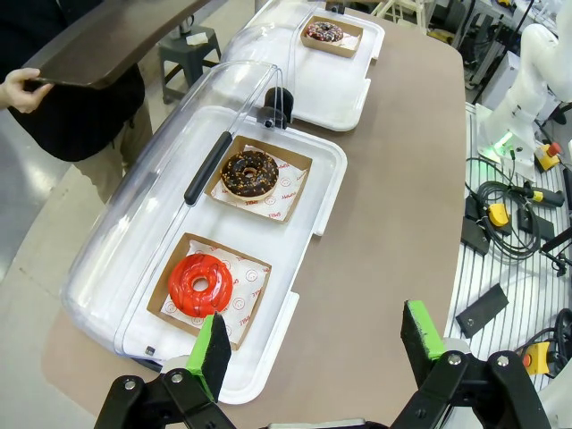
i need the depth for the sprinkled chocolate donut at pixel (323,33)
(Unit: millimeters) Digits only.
717

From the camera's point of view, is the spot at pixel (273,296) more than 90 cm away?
no

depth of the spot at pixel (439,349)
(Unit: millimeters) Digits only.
106

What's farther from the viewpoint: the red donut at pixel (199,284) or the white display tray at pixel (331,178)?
white display tray

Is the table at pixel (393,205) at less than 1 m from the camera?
yes

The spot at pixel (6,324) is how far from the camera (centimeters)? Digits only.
102.3

